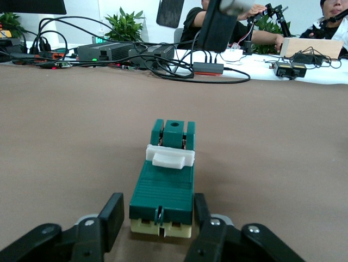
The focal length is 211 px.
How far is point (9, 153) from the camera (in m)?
0.24
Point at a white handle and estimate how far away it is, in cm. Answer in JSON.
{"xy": [171, 156], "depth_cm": 16.3}
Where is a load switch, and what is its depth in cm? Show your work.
Position in the image: (166, 180)
Edges: (139, 176), (193, 180)
Size in the image = √((193 − 139)² + (180 − 176)²) = 54 px
True size ≈ 4.3 cm
Distance = focal length × true size ÷ size in the image = 211 × 4.3 ÷ 54 = 16.8 cm
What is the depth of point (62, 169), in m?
0.21
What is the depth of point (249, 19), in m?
1.18
